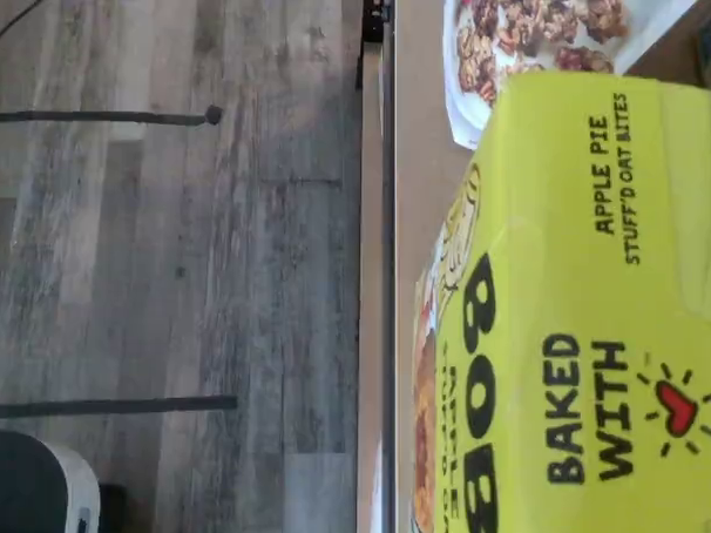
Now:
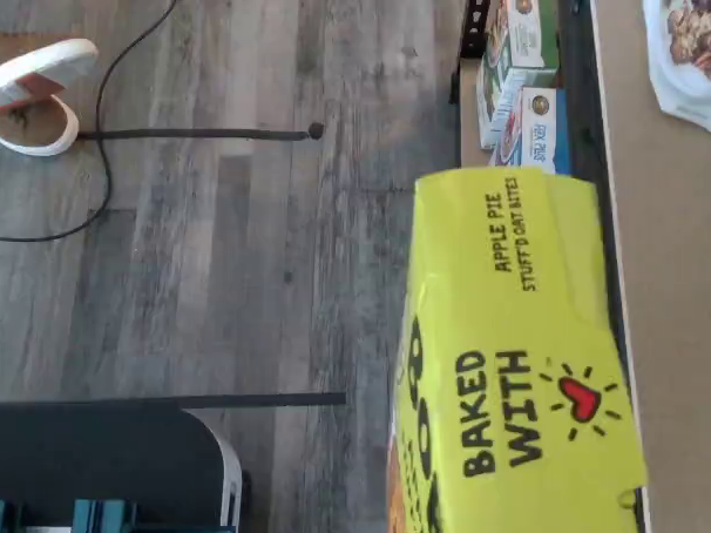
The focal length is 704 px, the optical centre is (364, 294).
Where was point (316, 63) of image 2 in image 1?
[215, 42]
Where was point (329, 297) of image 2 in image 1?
[223, 294]
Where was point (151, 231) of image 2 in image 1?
[32, 223]
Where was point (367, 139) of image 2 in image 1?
[268, 125]
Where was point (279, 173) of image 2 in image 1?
[173, 160]
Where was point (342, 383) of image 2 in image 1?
[234, 385]
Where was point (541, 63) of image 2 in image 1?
hidden
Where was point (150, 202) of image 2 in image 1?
[32, 191]
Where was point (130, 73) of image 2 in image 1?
[14, 50]
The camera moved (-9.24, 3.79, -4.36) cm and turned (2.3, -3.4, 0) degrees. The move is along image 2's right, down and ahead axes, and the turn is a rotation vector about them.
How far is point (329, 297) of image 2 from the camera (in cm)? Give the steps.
Match in image 1: (223, 294)
Lens distortion: small
Without the rotation = (223, 294) rotated by (-2.3, 3.4, 0) degrees = (266, 322)
Parallax in x = 266 - 329 = -63 px
Pixels from centre = 266 - 364 = -98 px
Depth = (focal length * move right - pixels from centre * move ahead) / parallax = (704 * (-9.24) - (-98) * (-4.36)) / (-63) = (-6504.96 - 427.28) / (-63) = -6932.24 / (-63) = 110.0 cm
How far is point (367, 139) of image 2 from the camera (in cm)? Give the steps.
Match in image 1: (268, 125)
Lens distortion: small
Without the rotation = (268, 125) rotated by (-2.3, 3.4, 0) degrees = (311, 156)
Parallax in x = 311 - 367 = -56 px
Pixels from centre = 311 - 364 = -53 px
Depth = (focal length * move right - pixels from centre * move ahead) / parallax = (704 * (-9.24) - (-53) * (-4.36)) / (-56) = (-6504.96 - 231.08) / (-56) = -6736.04 / (-56) = 120.3 cm
